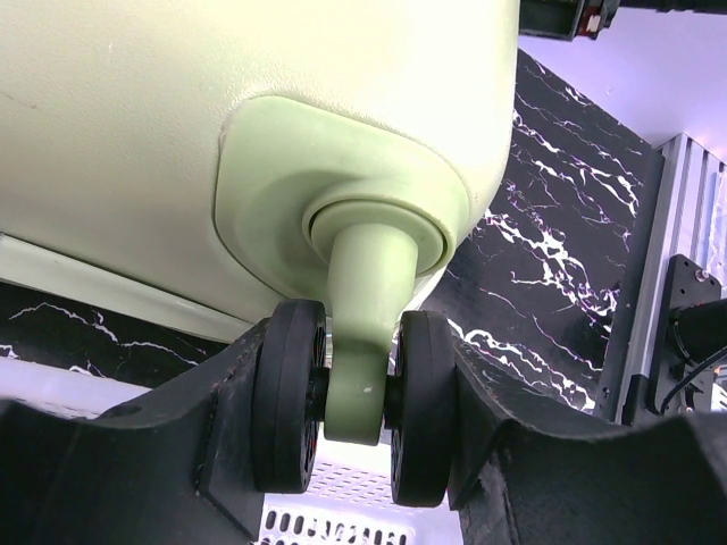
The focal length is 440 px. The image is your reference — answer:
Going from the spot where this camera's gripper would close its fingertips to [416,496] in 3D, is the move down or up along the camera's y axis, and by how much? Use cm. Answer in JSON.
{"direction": "down", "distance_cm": 3.3}

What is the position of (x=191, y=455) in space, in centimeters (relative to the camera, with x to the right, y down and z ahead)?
(-2.7, 2.8, 6.8)

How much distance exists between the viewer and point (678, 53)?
539mm

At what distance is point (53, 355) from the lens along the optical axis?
0.282 metres

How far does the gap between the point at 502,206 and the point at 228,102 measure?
15.11 inches

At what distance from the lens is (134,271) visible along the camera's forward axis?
168mm

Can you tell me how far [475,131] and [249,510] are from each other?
0.115 meters

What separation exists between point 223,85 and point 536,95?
51.5cm

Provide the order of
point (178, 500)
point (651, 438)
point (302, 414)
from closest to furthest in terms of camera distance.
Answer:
1. point (651, 438)
2. point (178, 500)
3. point (302, 414)

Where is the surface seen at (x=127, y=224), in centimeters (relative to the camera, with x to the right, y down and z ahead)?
(-7.7, -1.7, 14.2)

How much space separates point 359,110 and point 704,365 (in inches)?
18.70

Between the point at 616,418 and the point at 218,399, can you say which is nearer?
the point at 218,399

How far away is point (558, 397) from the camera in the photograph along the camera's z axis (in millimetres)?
399

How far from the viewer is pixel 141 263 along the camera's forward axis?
6.37 inches

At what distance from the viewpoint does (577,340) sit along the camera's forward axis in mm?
429

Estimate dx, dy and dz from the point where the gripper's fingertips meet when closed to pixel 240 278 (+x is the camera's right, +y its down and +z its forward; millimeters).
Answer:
(-43, -19, 10)

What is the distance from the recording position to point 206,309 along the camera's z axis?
0.613 ft

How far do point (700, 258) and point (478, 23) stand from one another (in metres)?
0.556

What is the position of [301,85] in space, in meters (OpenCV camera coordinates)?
(-0.016, -0.048, 0.112)

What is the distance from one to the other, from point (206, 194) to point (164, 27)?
0.141 feet

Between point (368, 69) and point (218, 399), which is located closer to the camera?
point (218, 399)

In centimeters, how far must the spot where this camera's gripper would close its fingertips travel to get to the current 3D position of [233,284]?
5.2

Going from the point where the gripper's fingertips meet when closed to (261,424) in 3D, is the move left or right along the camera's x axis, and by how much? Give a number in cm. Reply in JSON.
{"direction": "left", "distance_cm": 2.2}

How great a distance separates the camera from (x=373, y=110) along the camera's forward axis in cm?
11.4

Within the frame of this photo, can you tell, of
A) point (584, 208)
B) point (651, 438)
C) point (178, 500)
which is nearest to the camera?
point (651, 438)

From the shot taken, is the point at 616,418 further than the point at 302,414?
Yes

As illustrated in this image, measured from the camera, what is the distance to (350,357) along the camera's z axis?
0.363 ft
